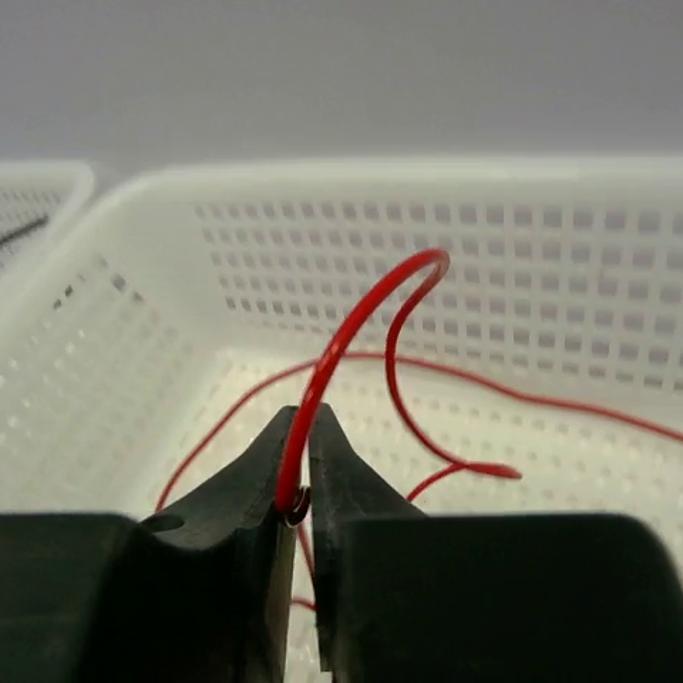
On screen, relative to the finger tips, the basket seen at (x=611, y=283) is higher.
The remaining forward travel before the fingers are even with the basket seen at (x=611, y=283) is 68 mm.
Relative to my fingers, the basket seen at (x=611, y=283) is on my right.
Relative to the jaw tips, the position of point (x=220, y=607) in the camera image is lower.
